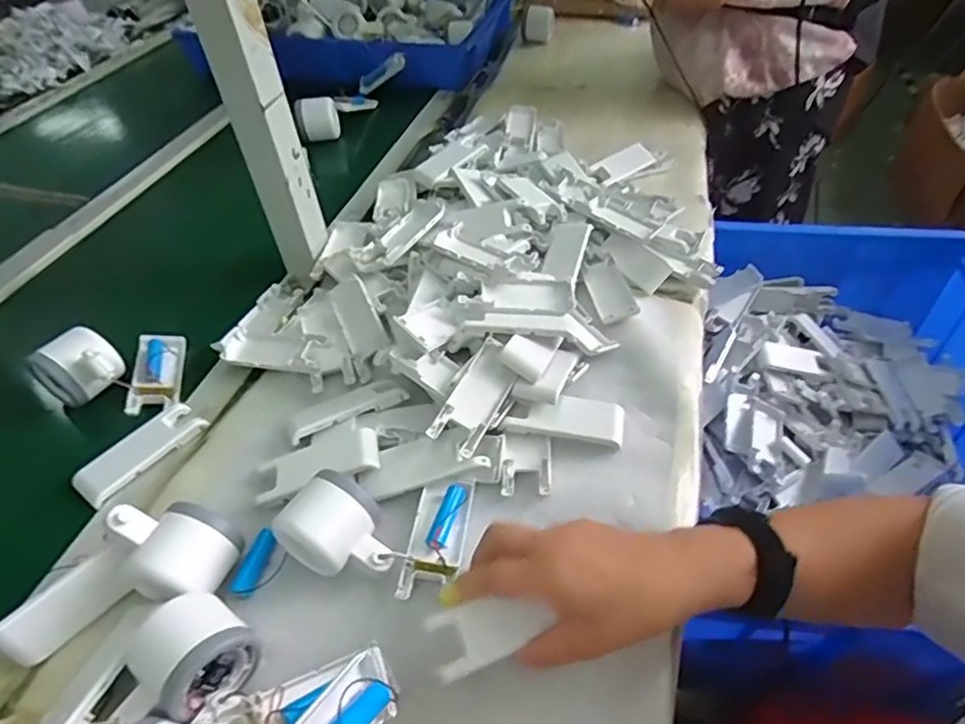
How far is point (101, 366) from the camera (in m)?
0.533
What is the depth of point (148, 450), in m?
0.513
